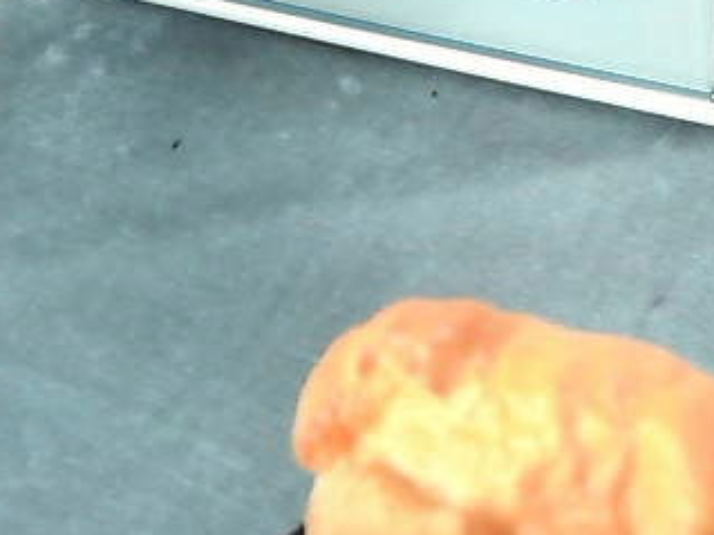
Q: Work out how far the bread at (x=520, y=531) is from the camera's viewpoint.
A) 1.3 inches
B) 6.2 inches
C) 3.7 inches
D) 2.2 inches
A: C
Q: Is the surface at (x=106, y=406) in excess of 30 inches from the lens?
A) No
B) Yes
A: A
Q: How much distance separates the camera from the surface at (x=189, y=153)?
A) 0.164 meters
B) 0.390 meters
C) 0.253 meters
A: B
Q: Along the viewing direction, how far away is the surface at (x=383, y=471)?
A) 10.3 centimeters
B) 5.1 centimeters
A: A
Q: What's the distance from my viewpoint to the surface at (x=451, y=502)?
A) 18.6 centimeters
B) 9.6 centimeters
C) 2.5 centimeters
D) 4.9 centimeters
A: B
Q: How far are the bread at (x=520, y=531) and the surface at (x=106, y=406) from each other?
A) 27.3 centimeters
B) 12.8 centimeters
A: A
